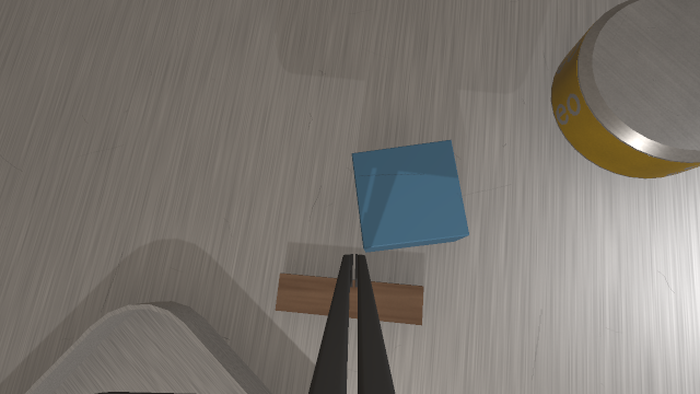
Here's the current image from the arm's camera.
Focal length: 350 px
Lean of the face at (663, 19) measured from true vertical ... 90 degrees
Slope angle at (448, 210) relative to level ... 0 degrees
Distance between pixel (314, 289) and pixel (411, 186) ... 7.0 centimeters
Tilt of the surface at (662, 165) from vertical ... 0 degrees
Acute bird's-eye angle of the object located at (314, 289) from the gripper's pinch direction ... 4 degrees
